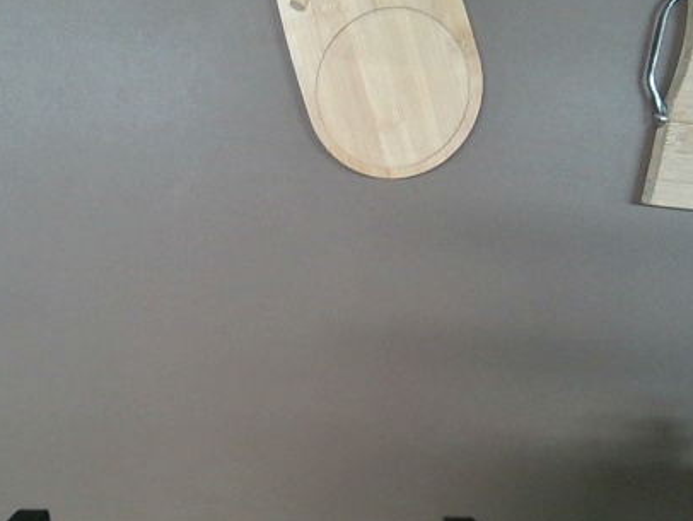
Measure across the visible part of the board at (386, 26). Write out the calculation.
True size ≈ 13.5 cm
Edge pixels: (291, 55), (463, 3)
Size in pixels = sqrt((463 - 291)^2 + (55 - 3)^2) = 180 px
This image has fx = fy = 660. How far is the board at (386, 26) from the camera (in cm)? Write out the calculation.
Distance = focal length * true size / size in pixels = 660 * 13.5 / 180 = 49.5 cm
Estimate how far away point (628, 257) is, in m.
0.55
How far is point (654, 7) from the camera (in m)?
0.50
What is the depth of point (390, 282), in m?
0.56
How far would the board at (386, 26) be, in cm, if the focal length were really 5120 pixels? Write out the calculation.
Distance = focal length * true size / size in pixels = 5120 * 13.5 / 180 = 384.0 cm
